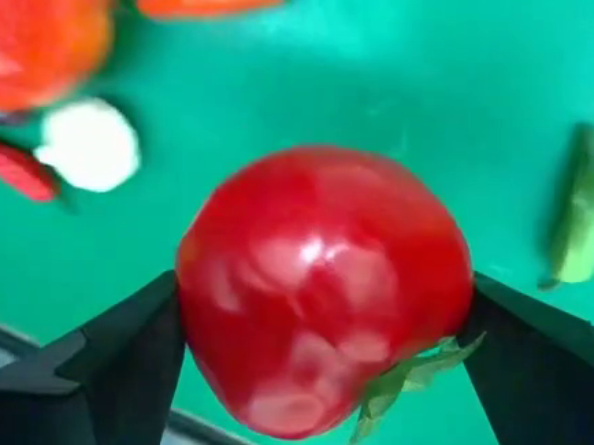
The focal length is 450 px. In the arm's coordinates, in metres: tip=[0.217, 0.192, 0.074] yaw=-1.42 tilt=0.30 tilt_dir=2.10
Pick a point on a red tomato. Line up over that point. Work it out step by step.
Red tomato: at (326, 290)
Going straight down, the gripper lands at: (334, 297)
Gap right in the picture ≈ 0.003 m
Gap up in the picture ≈ 0.019 m
Picture right, in the arm's axes = (cos(yaw), sin(yaw)) = (cos(-1.42), sin(-1.42)) = (0.150, -0.989)
Picture up, in the arm's axes = (-sin(yaw), cos(yaw)) = (0.989, 0.150)
Move = gap right × picture right + gap up × picture up = 0.003 × (0.150, -0.989) + 0.019 × (0.989, 0.150) = (0.019, 0.000) m
New position = tip + move = (0.217, 0.192) + (0.019, 0.000) = (0.236, 0.192) m
Length of the move = √(0.019² + 0.000²) = 0.019 m
Lined up to begin with (within 0.02 m)? 0.019 < 0.02, so yes
